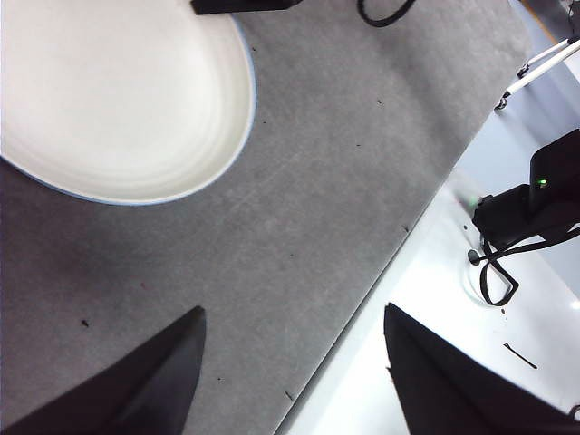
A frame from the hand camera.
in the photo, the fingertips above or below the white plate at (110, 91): below
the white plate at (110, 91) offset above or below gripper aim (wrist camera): up: 53 millimeters
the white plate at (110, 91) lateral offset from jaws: left: 135 millimeters
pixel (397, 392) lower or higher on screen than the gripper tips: lower
